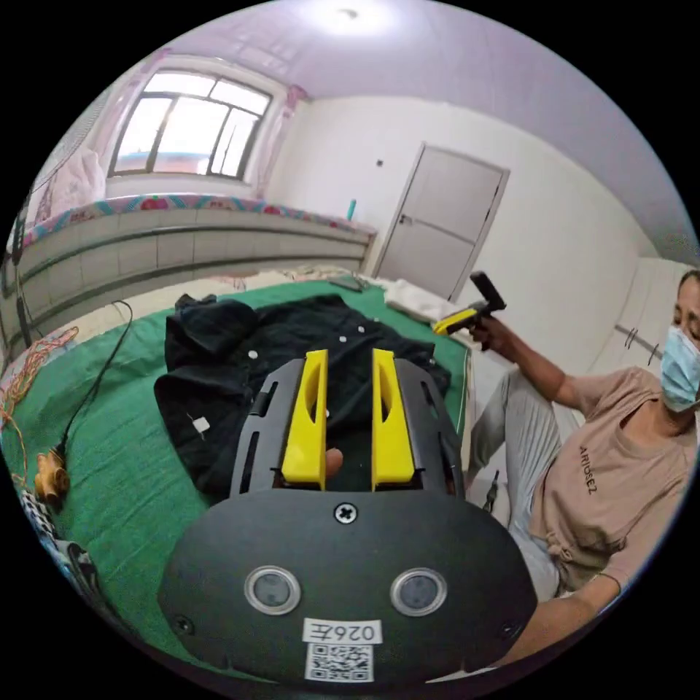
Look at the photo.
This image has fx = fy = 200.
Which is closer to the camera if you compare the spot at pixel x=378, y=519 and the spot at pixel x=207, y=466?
The spot at pixel x=378, y=519
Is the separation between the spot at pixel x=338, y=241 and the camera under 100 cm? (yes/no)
No
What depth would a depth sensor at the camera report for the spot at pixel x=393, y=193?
220 cm
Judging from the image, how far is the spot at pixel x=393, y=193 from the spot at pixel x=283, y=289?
254 cm
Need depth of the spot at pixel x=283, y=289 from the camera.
74 cm
